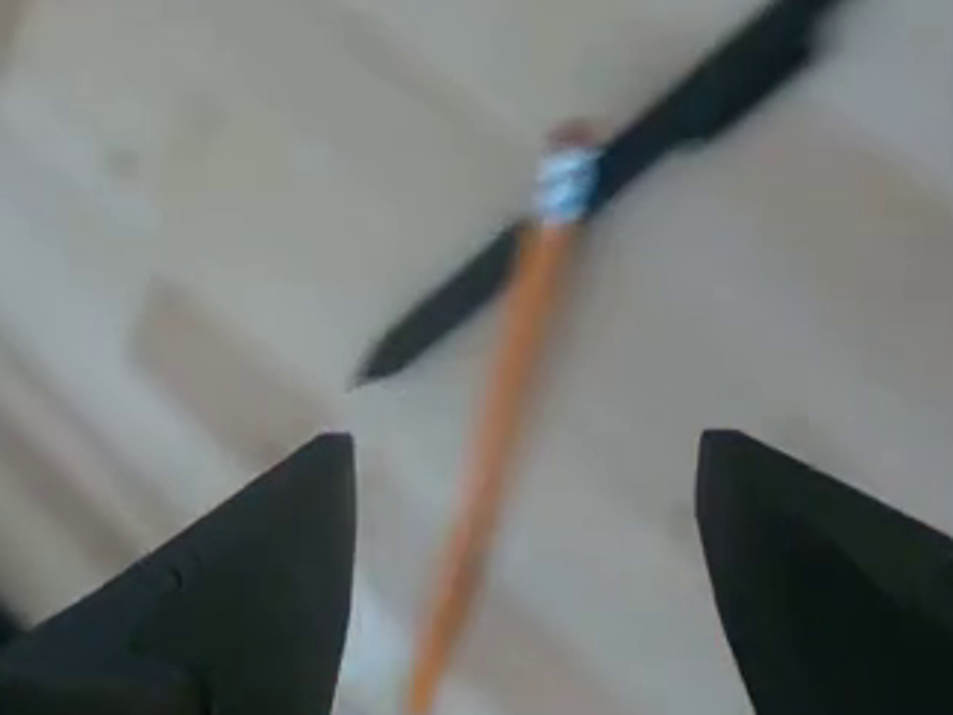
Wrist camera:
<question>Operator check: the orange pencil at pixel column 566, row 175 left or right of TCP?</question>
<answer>The orange pencil at pixel column 566, row 175? right.</answer>
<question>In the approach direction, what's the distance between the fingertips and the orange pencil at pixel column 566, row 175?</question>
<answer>91 mm in the pointing direction.</answer>
